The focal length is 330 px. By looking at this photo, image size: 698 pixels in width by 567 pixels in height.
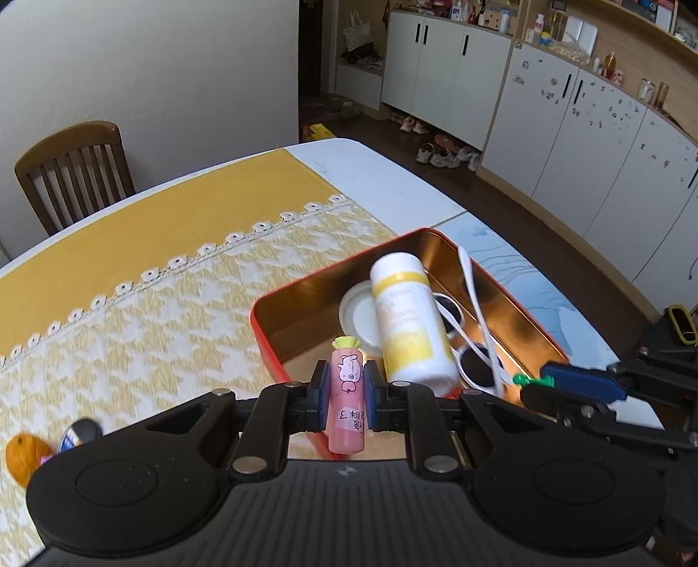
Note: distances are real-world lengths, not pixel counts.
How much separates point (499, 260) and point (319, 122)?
237.9 centimetres

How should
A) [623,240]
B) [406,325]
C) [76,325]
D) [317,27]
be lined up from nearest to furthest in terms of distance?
1. [406,325]
2. [76,325]
3. [623,240]
4. [317,27]

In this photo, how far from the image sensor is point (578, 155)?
1296mm

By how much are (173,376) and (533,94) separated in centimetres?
196.1

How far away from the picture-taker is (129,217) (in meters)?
0.370

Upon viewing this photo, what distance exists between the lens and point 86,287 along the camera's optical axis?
0.962 feet

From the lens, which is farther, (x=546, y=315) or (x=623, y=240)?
(x=623, y=240)

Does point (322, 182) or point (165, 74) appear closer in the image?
point (322, 182)

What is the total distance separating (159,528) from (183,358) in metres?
0.245

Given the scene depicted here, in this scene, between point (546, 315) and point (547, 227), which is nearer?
point (546, 315)

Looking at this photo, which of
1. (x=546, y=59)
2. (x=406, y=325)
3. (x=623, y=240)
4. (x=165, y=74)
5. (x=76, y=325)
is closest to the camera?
(x=406, y=325)

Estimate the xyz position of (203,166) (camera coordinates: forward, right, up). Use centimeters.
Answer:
(108.6, -53.5, 46.6)

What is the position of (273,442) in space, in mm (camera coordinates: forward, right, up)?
(70, -17, -36)

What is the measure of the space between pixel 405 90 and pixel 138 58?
1917 mm

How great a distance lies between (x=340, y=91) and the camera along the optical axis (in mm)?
2612

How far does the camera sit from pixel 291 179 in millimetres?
435

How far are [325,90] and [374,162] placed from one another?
9.037 feet

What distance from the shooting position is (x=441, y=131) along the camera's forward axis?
7.273ft

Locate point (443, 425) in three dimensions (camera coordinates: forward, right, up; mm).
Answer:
(76, 25, -34)

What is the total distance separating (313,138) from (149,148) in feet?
2.652

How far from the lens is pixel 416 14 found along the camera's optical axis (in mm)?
1583

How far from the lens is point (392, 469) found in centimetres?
6.0

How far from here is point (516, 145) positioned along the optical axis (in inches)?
62.61
